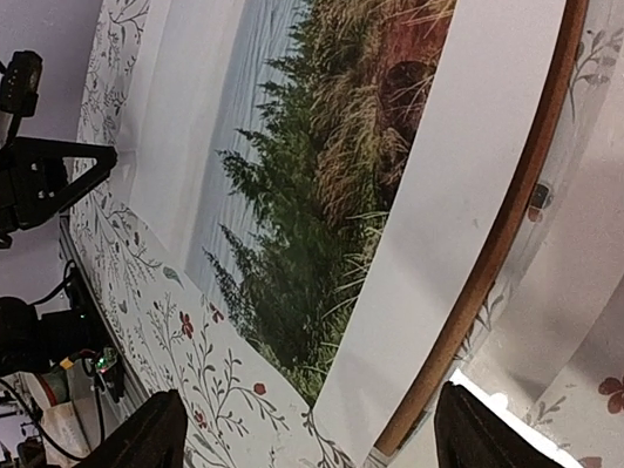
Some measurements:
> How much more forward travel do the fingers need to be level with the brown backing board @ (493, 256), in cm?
3.5
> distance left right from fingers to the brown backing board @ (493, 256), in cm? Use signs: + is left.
-5.8
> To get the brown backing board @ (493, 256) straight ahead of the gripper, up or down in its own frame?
up
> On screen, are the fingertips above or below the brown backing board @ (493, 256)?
below
